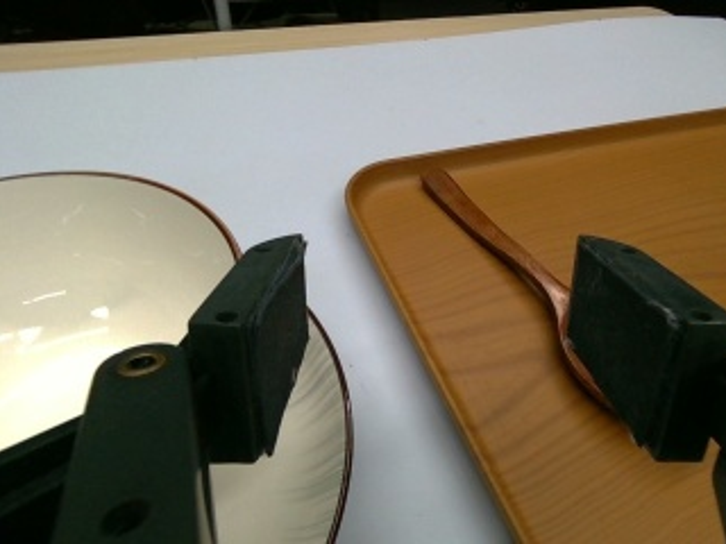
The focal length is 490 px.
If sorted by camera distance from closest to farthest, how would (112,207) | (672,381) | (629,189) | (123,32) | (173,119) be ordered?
(672,381) < (112,207) < (629,189) < (173,119) < (123,32)

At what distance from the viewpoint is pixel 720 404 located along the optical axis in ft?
0.228

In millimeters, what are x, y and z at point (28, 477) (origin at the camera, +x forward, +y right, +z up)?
(69, -44, -27)

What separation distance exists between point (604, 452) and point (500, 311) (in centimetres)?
7.1

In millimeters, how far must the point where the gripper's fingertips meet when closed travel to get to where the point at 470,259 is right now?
136

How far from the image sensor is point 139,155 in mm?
297

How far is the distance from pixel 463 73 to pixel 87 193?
0.314m

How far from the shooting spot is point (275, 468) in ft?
0.534

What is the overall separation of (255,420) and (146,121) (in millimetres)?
296

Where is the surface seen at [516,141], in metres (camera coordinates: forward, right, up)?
(0.302, 0.096, 0.082)

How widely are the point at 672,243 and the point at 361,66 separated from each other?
0.263 meters

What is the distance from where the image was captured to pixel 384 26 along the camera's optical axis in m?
0.511

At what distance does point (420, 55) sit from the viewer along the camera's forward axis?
1.355ft

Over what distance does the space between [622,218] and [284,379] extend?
246 mm

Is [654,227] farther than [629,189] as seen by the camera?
No

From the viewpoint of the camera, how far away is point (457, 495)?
16.7cm

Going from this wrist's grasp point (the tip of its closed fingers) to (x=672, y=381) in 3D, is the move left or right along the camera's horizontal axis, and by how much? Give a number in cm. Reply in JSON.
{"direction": "right", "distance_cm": 2.8}

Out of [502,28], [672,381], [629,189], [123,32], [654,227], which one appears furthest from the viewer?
[123,32]

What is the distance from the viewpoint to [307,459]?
158 mm

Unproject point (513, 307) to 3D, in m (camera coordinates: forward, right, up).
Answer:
(0.220, 0.069, -0.016)

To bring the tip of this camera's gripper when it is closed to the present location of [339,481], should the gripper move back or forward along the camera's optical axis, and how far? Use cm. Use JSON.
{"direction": "forward", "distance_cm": 3.2}

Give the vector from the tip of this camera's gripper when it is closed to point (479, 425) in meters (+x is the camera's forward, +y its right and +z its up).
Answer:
(0.071, 0.024, -0.055)

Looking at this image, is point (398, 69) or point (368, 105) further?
point (398, 69)

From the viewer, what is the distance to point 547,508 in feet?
0.528

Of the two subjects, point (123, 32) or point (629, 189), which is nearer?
point (629, 189)

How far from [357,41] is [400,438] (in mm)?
406

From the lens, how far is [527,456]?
17.3cm
